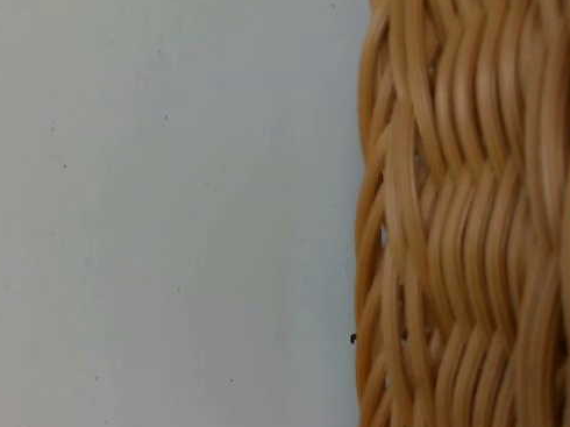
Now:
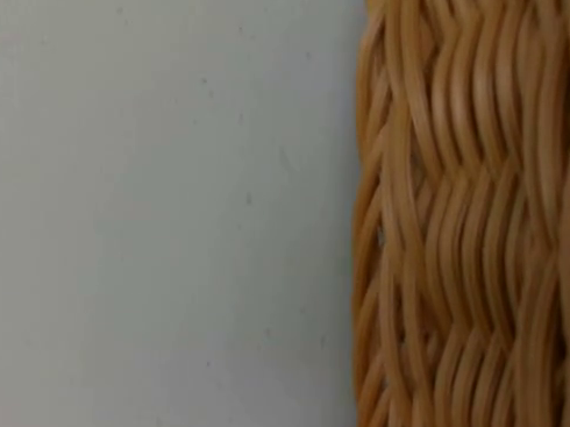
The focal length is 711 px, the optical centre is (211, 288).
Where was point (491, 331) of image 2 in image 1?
moved
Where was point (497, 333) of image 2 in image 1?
moved
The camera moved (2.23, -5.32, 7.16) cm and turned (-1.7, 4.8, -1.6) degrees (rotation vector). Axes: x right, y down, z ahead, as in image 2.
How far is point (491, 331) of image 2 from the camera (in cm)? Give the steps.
Match in image 1: it moved, so can't triangulate
Depth by eye ~ 12.7 cm
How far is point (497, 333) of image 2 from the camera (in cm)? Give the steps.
Match in image 1: it moved, so can't triangulate
Depth by eye ~ 12.5 cm
